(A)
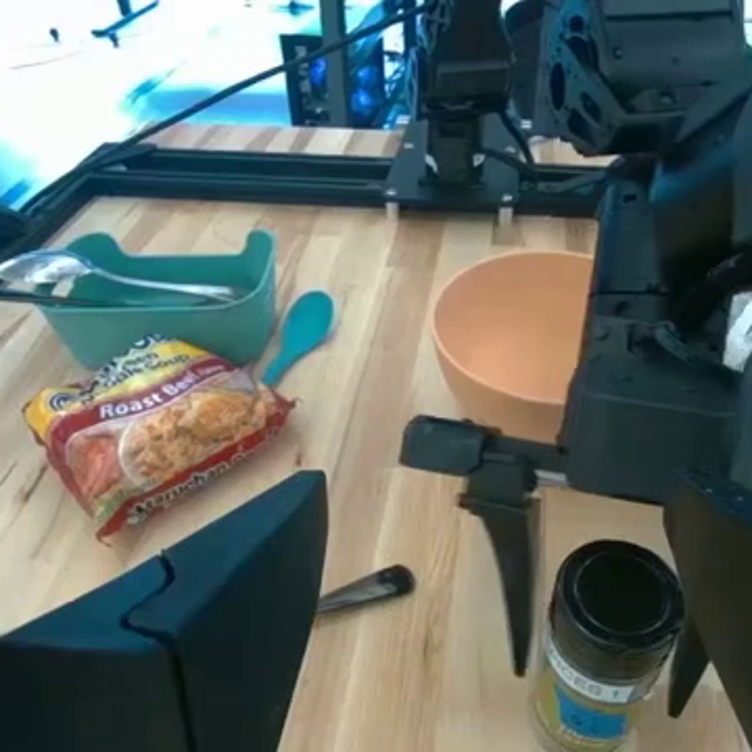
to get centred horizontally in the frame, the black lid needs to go left.
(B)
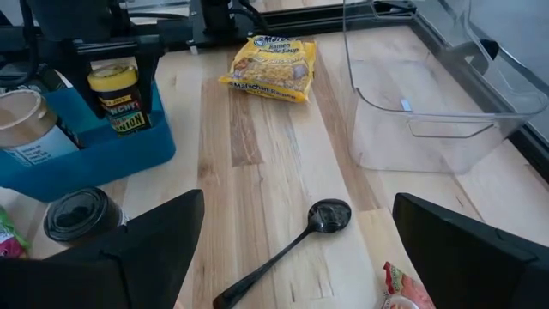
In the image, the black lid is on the left.
